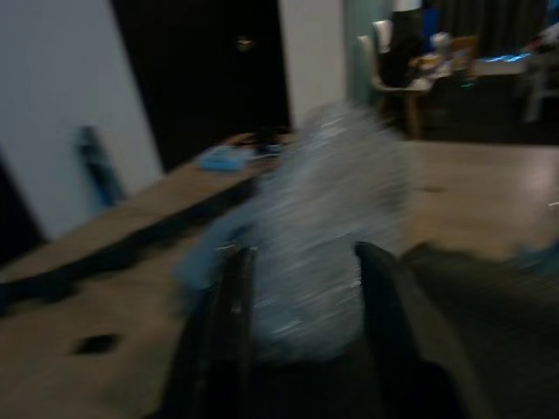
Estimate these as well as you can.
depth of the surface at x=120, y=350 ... 250 mm
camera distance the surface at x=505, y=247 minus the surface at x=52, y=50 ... -485 mm
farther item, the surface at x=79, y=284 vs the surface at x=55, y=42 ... the surface at x=55, y=42
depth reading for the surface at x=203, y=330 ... 73 mm
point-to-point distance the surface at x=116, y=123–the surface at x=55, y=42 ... 200 mm
